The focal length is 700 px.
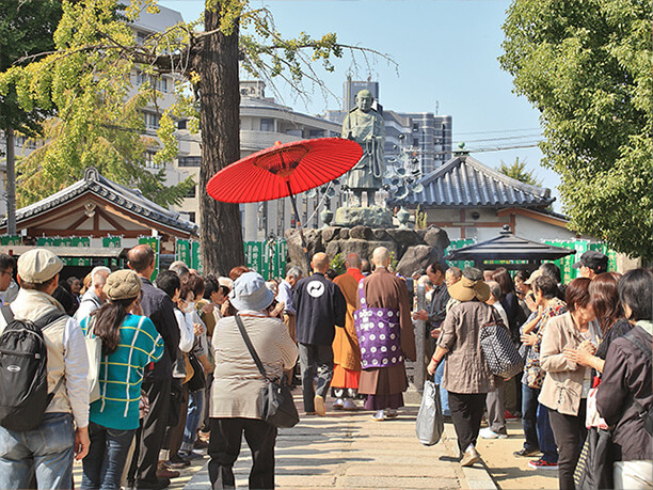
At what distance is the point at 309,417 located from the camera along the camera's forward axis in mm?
8383

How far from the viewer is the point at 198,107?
32.6 ft

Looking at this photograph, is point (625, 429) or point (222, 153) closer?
point (625, 429)

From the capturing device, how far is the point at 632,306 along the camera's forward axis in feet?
12.5

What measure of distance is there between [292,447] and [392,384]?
70.2 inches

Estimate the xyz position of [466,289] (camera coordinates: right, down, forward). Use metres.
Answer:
(1.28, 0.41, 6.36)

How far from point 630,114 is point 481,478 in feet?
22.8

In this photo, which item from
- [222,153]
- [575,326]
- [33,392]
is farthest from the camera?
[222,153]

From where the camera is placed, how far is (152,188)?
25.2 metres

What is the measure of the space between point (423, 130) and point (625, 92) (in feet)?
185

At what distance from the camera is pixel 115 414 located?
4.40 m

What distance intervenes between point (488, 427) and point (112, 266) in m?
7.31

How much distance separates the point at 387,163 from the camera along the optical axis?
2527 centimetres

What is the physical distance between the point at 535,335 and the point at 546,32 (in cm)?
689

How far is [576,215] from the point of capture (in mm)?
11219

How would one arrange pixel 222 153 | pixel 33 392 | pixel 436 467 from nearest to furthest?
pixel 33 392, pixel 436 467, pixel 222 153

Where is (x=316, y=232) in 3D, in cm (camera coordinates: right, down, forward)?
(-30, -38, 2039)

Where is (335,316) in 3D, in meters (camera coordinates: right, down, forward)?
(0.11, 0.87, 8.48)

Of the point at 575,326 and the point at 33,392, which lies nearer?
the point at 33,392

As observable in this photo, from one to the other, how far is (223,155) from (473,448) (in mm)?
5076

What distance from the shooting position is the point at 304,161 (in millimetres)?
7488

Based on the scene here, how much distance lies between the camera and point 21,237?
14430mm

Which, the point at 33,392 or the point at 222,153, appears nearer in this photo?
the point at 33,392
